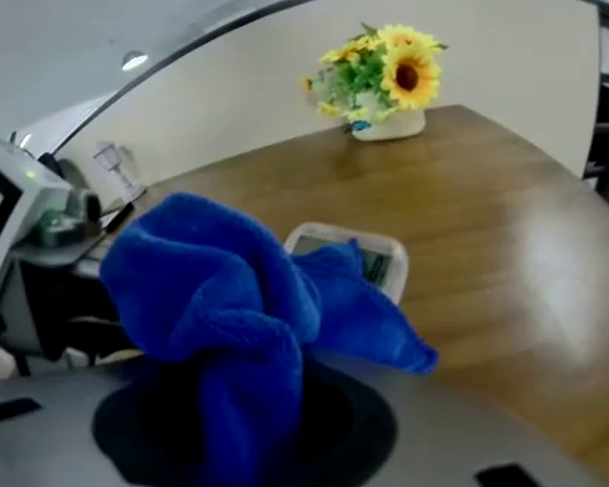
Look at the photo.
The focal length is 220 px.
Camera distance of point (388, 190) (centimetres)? 25.2 centimetres
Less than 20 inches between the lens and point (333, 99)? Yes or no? yes
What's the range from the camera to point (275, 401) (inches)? 2.7 inches
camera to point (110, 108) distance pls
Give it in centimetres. 38.8 centimetres
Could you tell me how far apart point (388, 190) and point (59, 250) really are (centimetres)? 29.0 centimetres
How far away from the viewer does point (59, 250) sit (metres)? 0.069 metres
